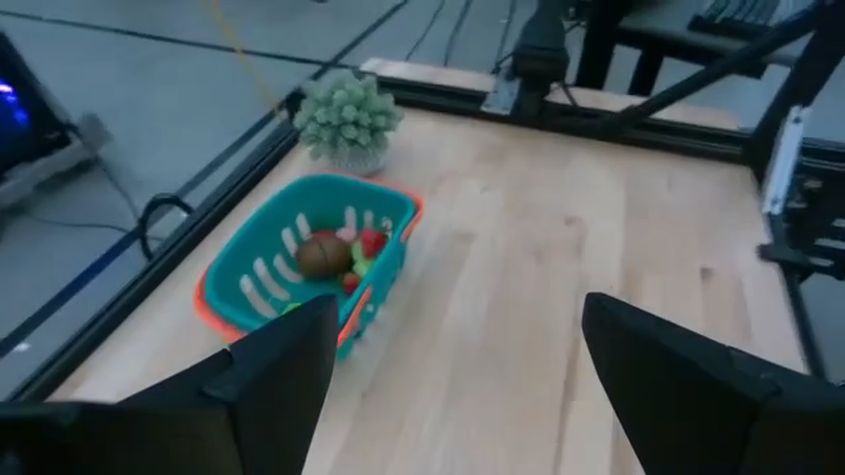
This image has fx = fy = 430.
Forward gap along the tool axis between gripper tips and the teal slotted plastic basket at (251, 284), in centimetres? 33.0 centimetres forward.
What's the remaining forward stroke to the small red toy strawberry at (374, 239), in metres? Approximately 0.357 metres.
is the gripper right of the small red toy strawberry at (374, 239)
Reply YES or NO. YES
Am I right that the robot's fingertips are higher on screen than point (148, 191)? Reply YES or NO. NO.
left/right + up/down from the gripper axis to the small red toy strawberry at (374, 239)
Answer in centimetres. Aligning the claw with the small red toy strawberry at (374, 239) in the gripper frame takes 6.9 centimetres to the left and 10.7 centimetres down.
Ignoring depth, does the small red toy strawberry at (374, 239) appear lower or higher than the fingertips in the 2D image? In the 2D image, the small red toy strawberry at (374, 239) appears higher than the fingertips.
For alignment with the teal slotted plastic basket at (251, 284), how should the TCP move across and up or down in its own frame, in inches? You'd move 8.0 inches to the left and 5.9 inches down.
